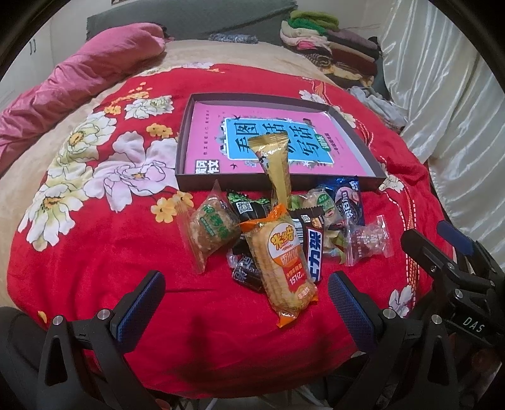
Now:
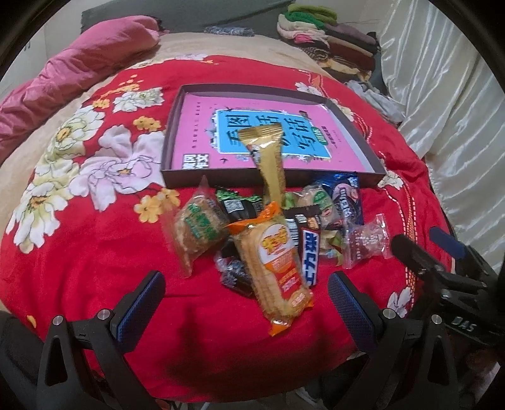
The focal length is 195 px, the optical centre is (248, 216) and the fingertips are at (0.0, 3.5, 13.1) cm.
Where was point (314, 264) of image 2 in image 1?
[318, 260]
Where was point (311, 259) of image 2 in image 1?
[316, 256]
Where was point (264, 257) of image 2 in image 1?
[273, 252]
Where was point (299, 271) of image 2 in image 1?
[304, 266]
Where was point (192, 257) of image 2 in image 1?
[205, 254]
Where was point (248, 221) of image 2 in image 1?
[258, 220]
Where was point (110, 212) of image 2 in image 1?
[127, 212]
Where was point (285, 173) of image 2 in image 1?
[291, 178]
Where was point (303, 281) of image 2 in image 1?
[308, 276]
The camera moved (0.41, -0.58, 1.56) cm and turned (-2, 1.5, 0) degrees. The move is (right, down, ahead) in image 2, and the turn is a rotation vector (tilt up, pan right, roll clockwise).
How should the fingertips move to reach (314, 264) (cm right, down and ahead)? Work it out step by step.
Same point in image 1: (318, 260)
Lens distortion: small
Corrected for the turn = (318, 260) rotated by (2, -1.5, 0) degrees = (312, 253)
Shift in y = 253 - 264 = -11 px
Pixels from centre = 253 - 216 = 37 px
Depth = (focal length * move down - pixels from centre * move ahead) / shift = (195 * (-0.58) - 37 * 1.56) / (-11) = (-113.1 - 57.72) / (-11) = -170.82 / (-11) = 15.5 cm
Right of the camera ~ 5.5 cm
Down from the camera ~ 4.1 cm
From the fingertips = (right, down, depth) - fingertips = (5.5, 4.1, 15.5) - (0.0, 3.5, 13.1) = (5.5, 0.6, 2.4) cm
Between the fingers? no
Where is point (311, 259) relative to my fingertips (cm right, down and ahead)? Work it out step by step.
Same point in image 1: (316, 256)
Lens distortion: small
Corrected for the turn = (316, 256) rotated by (2, -1.5, 0) degrees = (310, 249)
Shift in y = 249 - 259 = -10 px
Pixels from centre = 249 - 216 = 33 px
Depth = (focal length * move down - pixels from centre * move ahead) / shift = (195 * (-0.58) - 33 * 1.56) / (-10) = (-113.1 - 51.48) / (-10) = -164.58 / (-10) = 16.5 cm
Right of the camera ~ 5.6 cm
Down from the camera ~ 3.9 cm
From the fingertips = (right, down, depth) - fingertips = (5.6, 3.9, 16.5) - (0.0, 3.5, 13.1) = (5.6, 0.4, 3.4) cm
Between the fingers? no
